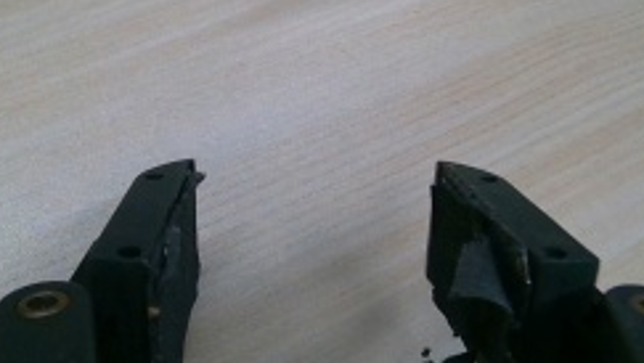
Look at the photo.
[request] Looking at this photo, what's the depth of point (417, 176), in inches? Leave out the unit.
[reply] 5.5
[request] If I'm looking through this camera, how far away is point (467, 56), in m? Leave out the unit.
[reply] 0.160
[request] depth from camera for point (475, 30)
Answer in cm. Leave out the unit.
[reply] 16.5
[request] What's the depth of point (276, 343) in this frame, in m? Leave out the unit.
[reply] 0.115
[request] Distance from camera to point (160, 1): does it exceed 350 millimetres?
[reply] No
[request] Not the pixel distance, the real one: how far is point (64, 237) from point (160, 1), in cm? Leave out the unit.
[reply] 6.7
